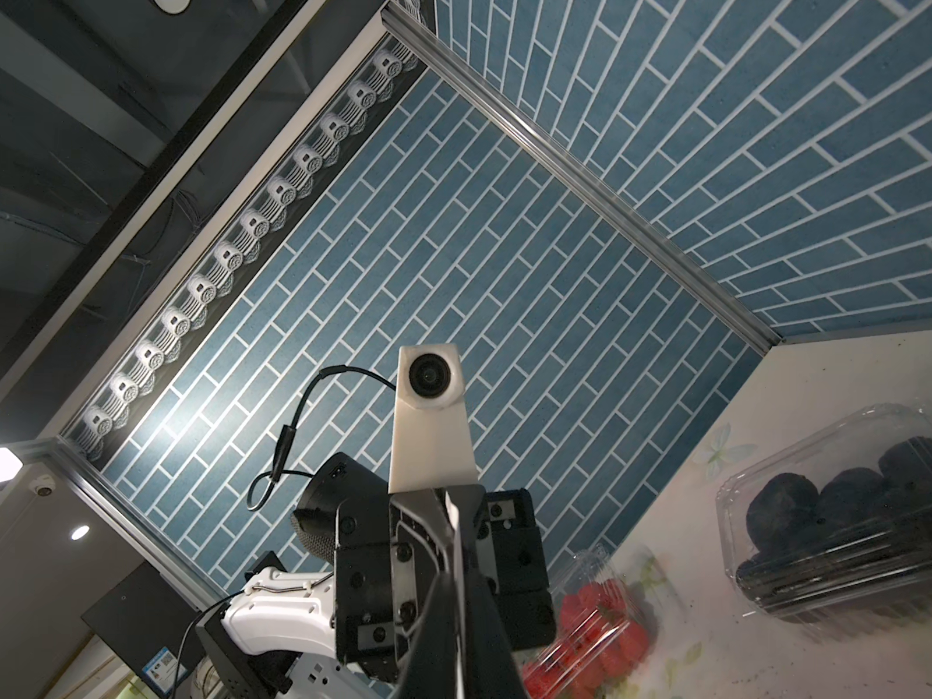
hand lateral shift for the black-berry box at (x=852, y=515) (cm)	right by 33.2
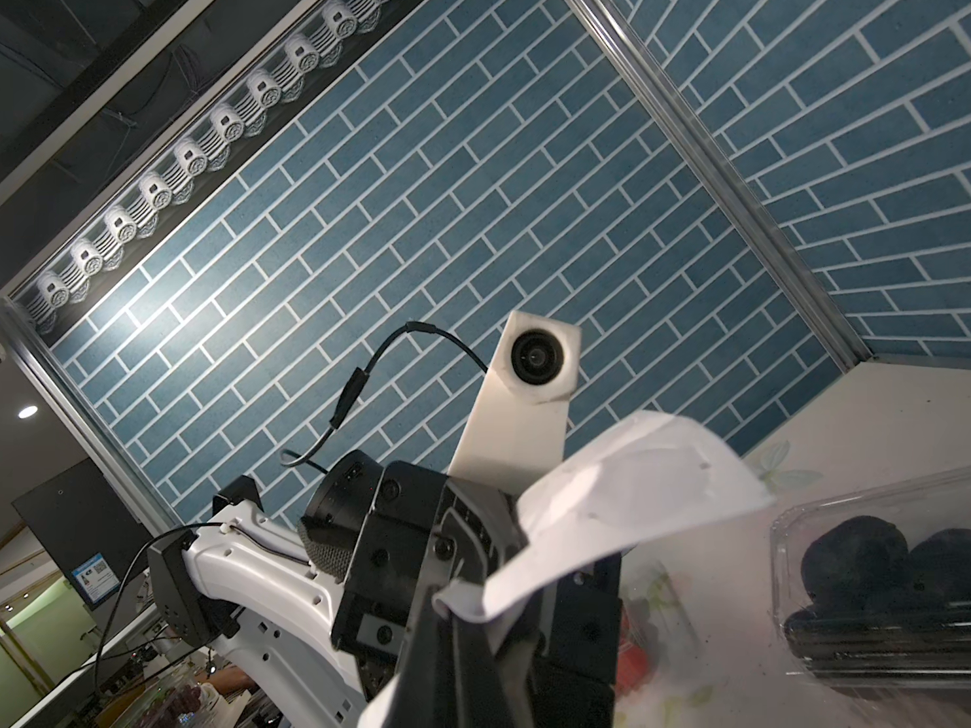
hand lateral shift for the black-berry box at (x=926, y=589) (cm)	right by 34.1
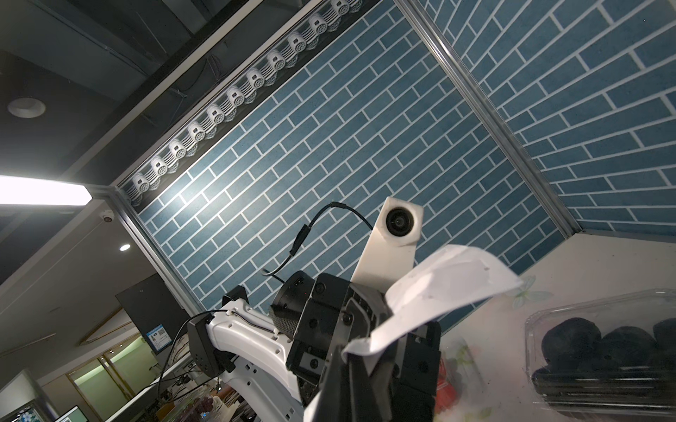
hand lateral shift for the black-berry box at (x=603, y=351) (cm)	right by 35.2
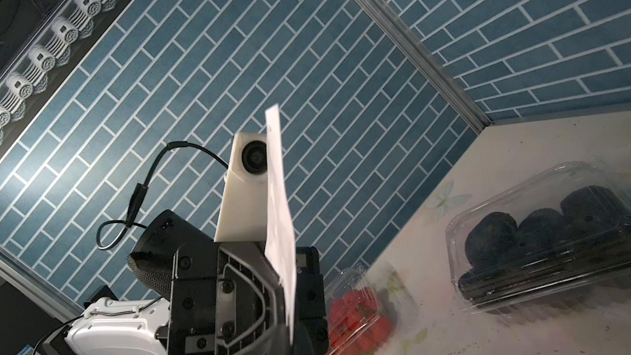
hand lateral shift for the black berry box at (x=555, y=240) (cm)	right by 30.7
